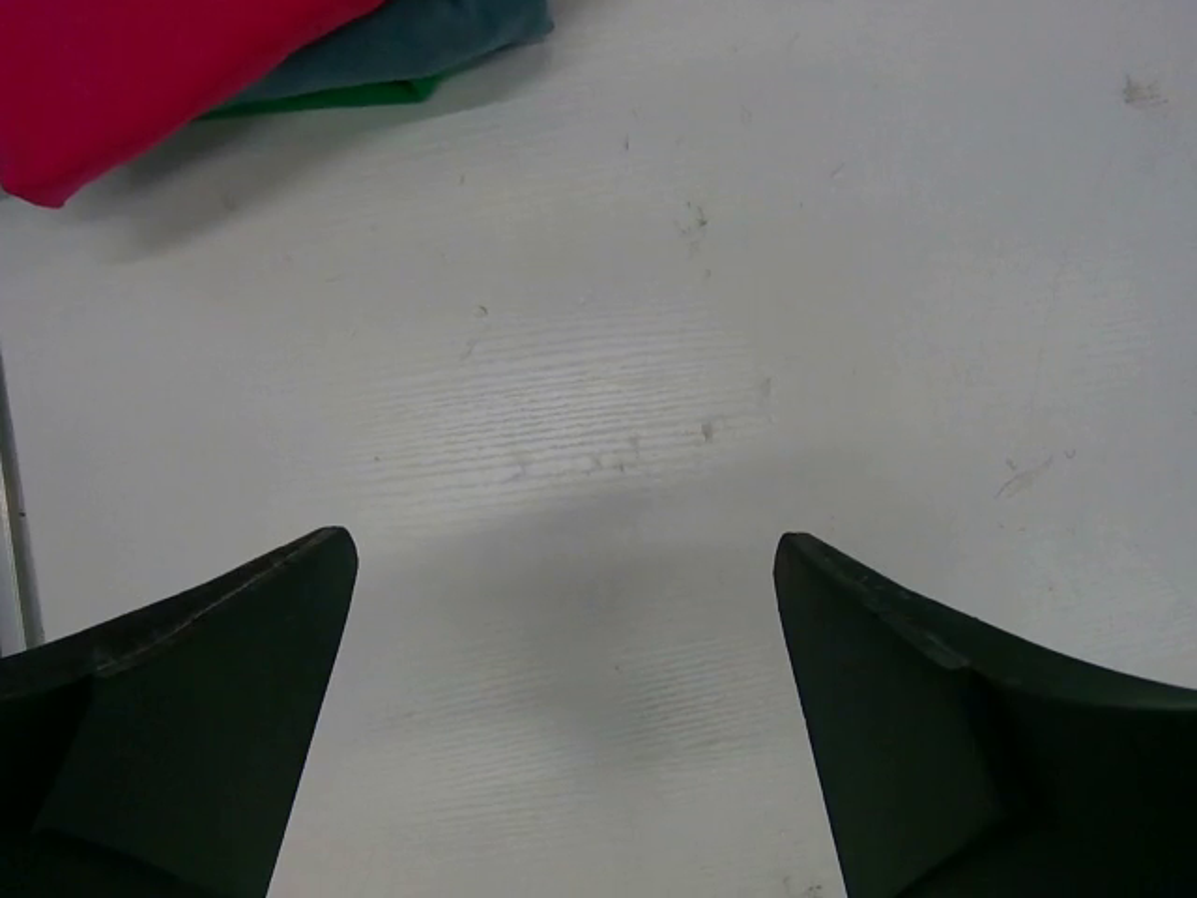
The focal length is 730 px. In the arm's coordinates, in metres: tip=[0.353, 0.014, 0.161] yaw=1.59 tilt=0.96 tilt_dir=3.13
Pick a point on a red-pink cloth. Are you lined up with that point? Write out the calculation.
Red-pink cloth: at (101, 75)
Where the gripper would land, going straight down: (565, 532)
Gap right in the picture ≈ -0.141 m
Gap up in the picture ≈ 0.139 m
Picture right, in the arm's axes = (cos(yaw), sin(yaw)) = (cos(1.59), sin(1.59)) = (-0.019, 1.000)
Picture up, in the arm's axes = (-sin(yaw), cos(yaw)) = (-1.000, -0.019)
Move = gap right * picture right + gap up * picture up = -0.141 * (-0.019, 1.000) + 0.139 * (-1.000, -0.019) = (-0.136, -0.144) m
Goal = tip + move = (0.353, 0.014) + (-0.136, -0.144) = (0.217, -0.130) m
Distance to move = sqrt((-0.136)^2 + (-0.144)^2) = 0.198 m
Lined up (within 0.02 m)? 0.198 >= 0.02, so no
